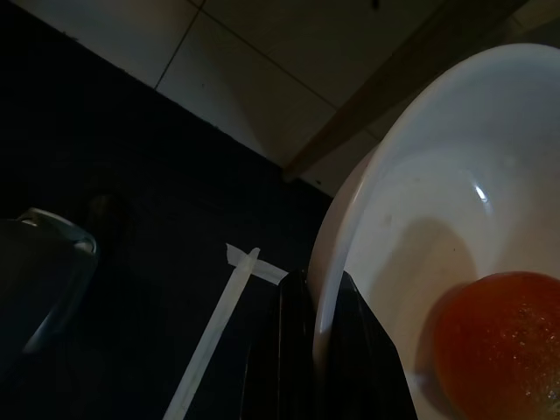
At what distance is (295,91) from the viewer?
72.4 cm

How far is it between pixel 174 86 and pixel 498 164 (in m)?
0.593

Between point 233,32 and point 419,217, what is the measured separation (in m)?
0.651

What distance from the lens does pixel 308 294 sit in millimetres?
83

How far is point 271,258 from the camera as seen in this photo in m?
0.694

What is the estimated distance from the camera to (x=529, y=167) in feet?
0.463

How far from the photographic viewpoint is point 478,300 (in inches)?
4.97

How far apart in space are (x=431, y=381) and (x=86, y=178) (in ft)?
1.928

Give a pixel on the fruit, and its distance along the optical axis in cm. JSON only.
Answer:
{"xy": [499, 341], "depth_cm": 11.6}

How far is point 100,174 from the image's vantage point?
58.2 cm

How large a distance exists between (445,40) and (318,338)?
30.8 centimetres

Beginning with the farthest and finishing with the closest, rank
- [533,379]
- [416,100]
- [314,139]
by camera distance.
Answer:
[314,139]
[533,379]
[416,100]

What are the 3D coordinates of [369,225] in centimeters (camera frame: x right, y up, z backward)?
(3.1, -0.6, -12.2)

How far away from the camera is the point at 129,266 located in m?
0.596

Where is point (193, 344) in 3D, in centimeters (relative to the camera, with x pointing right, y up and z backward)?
(-15.6, -24.9, -63.5)

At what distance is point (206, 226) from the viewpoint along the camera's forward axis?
2.119ft

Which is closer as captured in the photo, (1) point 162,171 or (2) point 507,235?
(2) point 507,235

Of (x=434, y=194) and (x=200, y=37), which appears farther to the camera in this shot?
(x=200, y=37)
